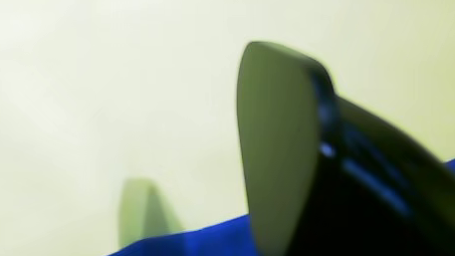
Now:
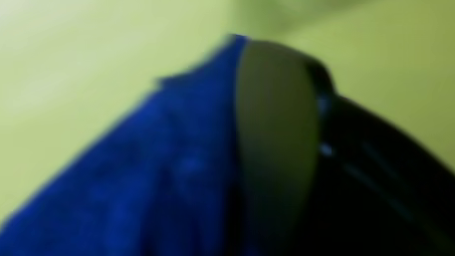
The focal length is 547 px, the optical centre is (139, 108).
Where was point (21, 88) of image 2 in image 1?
out of view
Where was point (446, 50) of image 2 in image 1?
out of view
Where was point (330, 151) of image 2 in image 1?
on the gripper
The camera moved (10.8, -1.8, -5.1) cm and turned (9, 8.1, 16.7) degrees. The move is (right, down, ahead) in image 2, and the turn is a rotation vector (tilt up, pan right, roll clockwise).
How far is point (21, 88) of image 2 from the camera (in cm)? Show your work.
In image 1: out of view, so can't triangulate
Estimated depth ≈ 22.4 cm
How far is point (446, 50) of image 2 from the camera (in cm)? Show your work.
In image 1: out of view, so can't triangulate
Estimated depth ≈ 18.2 cm
